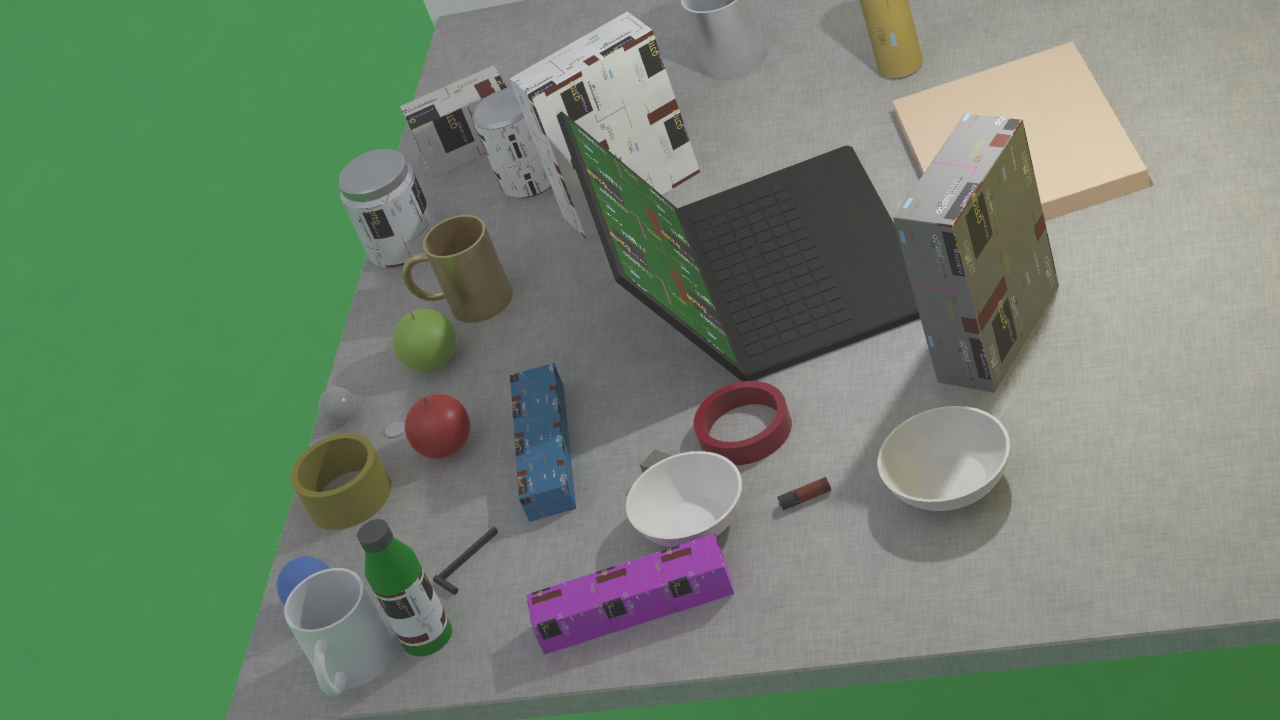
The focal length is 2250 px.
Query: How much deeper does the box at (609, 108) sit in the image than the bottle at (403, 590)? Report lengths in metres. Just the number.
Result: 0.4
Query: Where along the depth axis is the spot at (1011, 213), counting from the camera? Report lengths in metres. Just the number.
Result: 2.1
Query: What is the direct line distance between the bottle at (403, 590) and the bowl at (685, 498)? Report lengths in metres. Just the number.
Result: 0.3
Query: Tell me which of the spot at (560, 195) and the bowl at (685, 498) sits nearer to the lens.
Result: bowl at (685, 498)
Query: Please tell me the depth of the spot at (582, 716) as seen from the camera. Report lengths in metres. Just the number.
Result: 3.0
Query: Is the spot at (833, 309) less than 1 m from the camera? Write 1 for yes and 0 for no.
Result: 0
